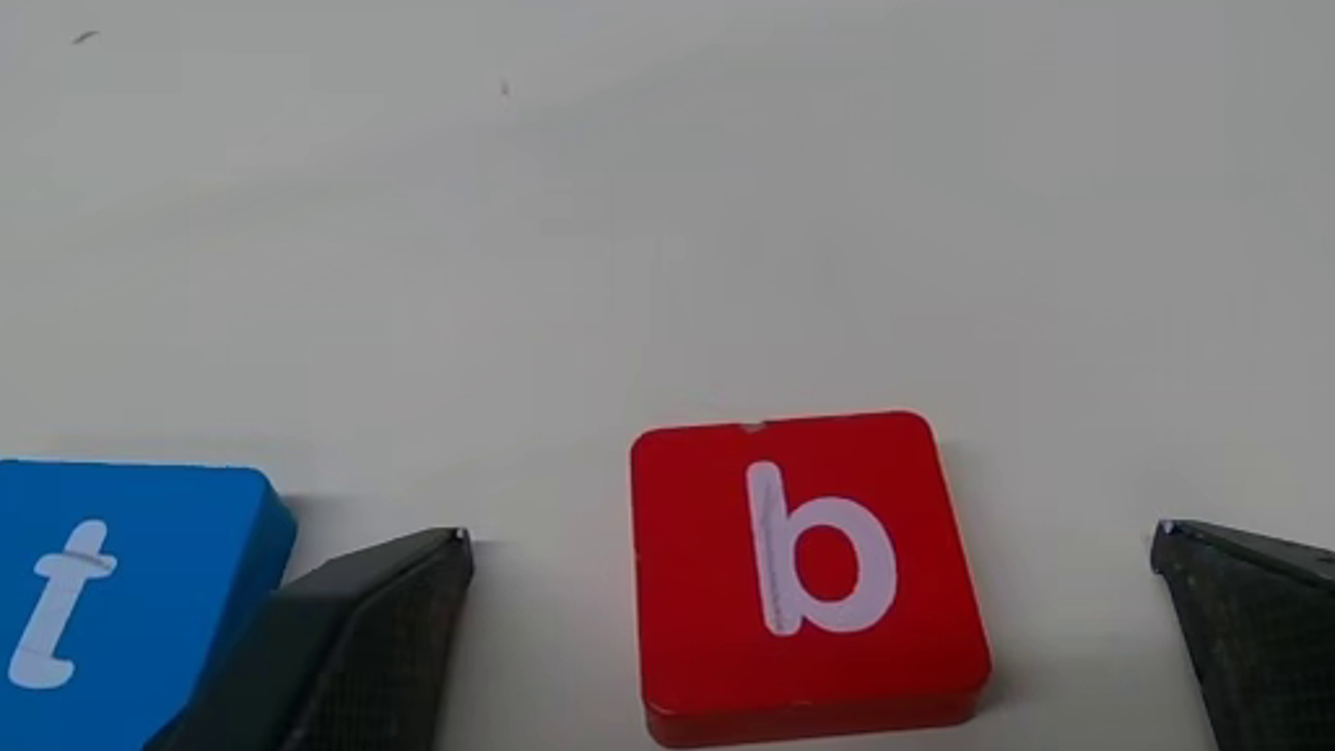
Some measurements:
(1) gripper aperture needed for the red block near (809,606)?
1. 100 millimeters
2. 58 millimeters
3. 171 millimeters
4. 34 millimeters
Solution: 4.
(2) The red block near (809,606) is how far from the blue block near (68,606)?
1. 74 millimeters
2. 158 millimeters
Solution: 1.
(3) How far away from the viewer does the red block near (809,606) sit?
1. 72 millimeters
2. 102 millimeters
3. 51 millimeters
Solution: 2.
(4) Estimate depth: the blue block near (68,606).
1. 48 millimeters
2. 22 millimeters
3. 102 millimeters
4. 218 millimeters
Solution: 3.
